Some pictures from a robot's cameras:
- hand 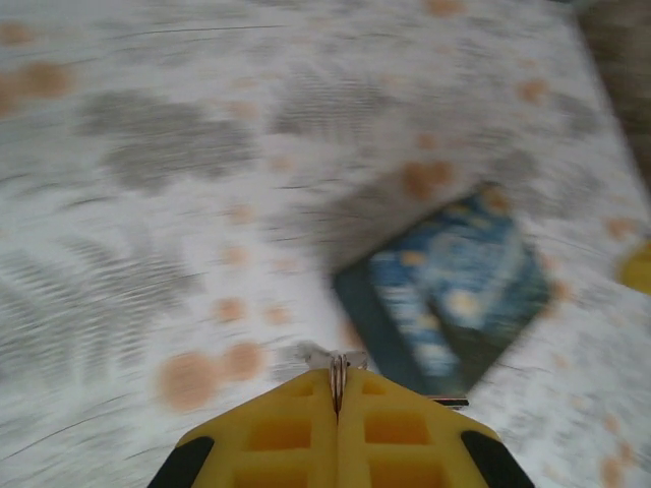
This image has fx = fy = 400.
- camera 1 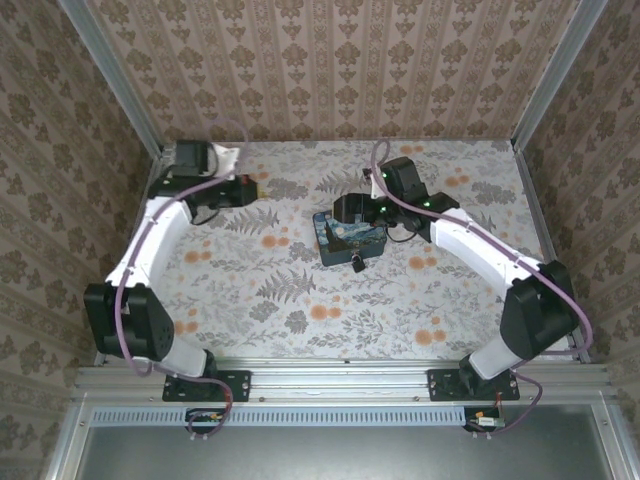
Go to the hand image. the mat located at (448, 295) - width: 12.5 centimeters
